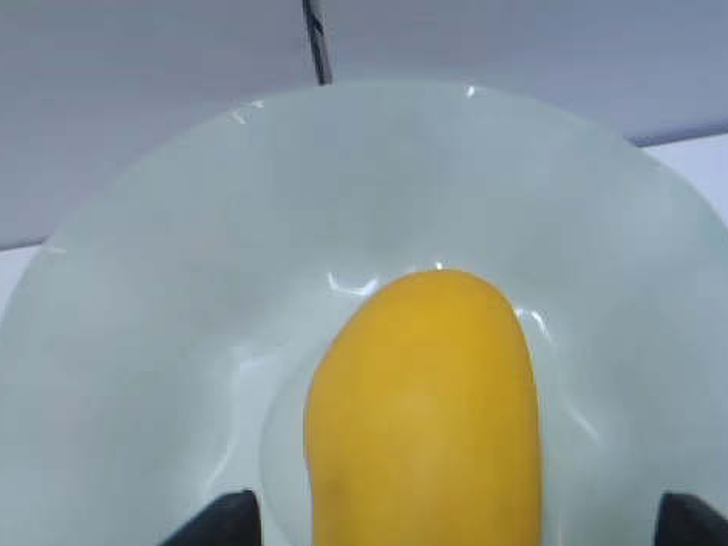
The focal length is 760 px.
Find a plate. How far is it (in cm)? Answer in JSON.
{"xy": [170, 324], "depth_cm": 23.2}
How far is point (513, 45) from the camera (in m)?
0.259
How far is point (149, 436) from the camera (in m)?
0.224
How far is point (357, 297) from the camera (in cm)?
26.4
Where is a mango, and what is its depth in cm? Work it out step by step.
Position in the image: (422, 429)
Edge pixels: (311, 487), (539, 479)
Apparent size = sqrt((539 - 311)^2 + (487 - 479)^2) = 228 px
Physical size: about 6.1 cm
Depth = focal length * physical size / apparent size = 760 * 6.1 / 228 = 20.3 cm
